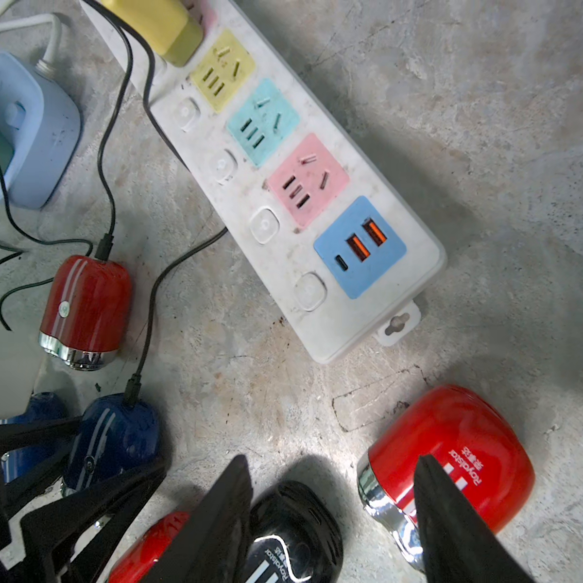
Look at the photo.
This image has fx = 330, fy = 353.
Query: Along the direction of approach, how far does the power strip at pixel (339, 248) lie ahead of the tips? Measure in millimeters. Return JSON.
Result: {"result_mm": 86}
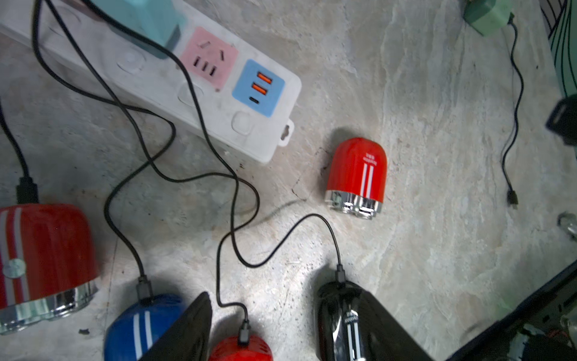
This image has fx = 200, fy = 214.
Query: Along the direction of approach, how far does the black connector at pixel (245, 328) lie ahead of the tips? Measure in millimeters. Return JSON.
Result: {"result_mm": 32}
